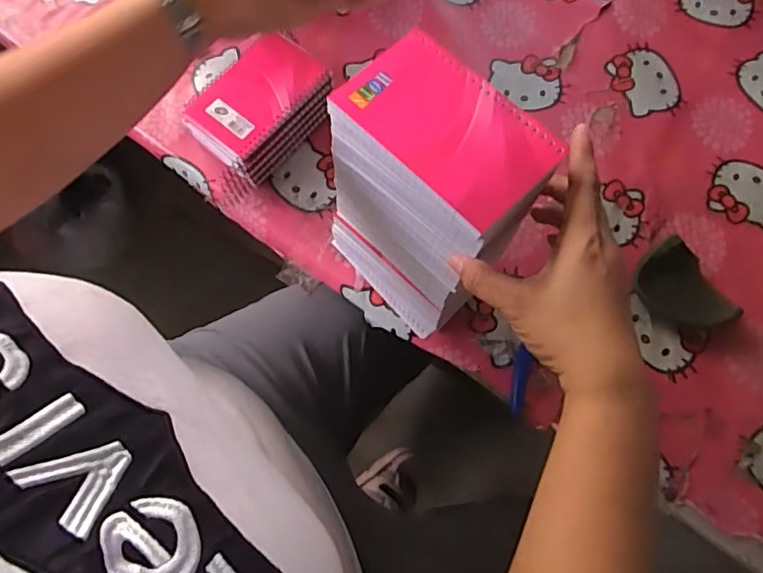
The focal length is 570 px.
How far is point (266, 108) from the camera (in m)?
0.552
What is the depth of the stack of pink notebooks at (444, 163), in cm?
45.4
